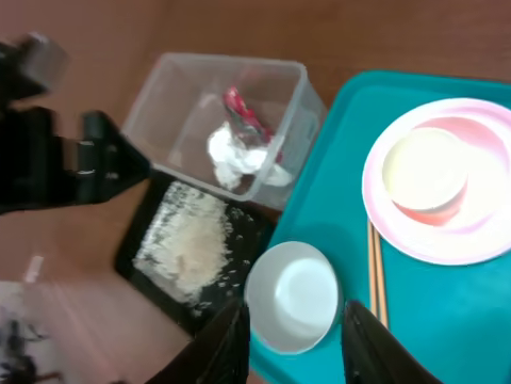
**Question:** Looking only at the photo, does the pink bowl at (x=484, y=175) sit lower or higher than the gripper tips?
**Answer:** Higher.

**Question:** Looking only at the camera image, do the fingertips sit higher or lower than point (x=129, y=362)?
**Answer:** Higher.

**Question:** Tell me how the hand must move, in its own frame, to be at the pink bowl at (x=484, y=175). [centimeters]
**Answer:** Right: 17.5 cm, down: 4.8 cm and forward: 22.4 cm.

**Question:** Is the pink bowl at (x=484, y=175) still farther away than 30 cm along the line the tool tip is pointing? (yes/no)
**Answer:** No.

